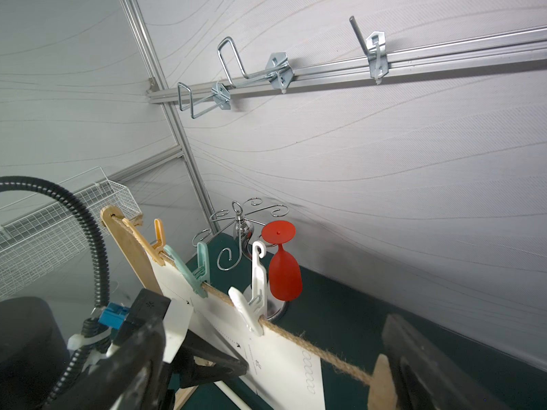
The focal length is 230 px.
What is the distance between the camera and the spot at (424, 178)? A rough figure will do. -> 44 centimeters
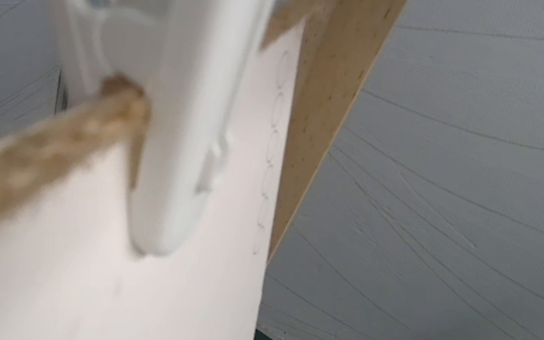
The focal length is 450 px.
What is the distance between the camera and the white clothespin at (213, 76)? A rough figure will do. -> 6 centimeters
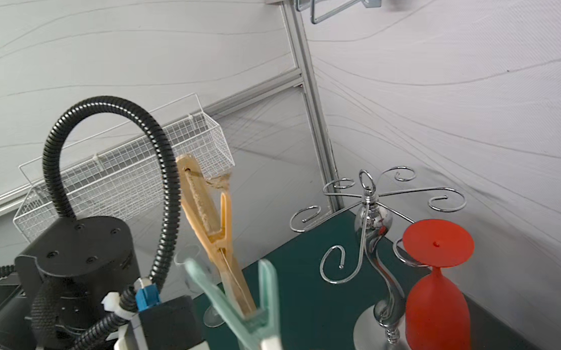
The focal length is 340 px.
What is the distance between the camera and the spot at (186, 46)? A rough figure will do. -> 72 centimeters
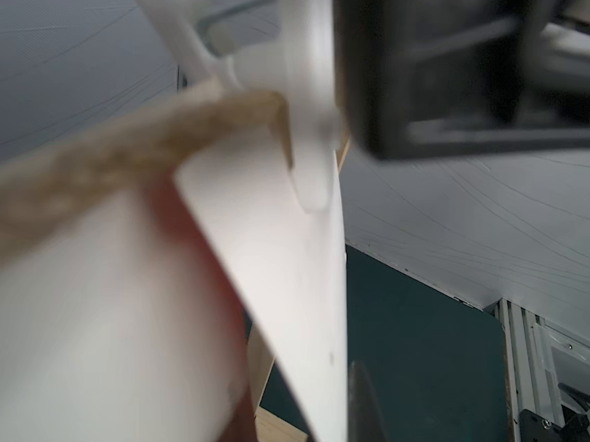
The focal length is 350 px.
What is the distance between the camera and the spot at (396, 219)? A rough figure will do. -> 66 centimeters
